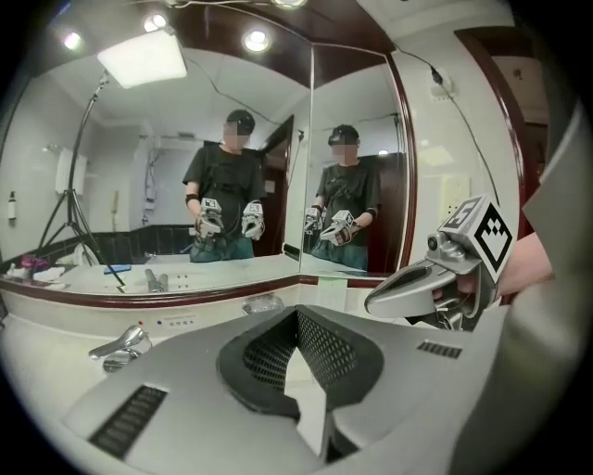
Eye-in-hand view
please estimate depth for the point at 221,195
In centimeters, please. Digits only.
79.6

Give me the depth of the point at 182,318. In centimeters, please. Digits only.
26.8

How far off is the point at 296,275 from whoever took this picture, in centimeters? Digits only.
44.8

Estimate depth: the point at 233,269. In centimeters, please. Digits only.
78.4

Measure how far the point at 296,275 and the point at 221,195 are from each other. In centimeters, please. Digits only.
68.7

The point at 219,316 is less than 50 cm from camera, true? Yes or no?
Yes.

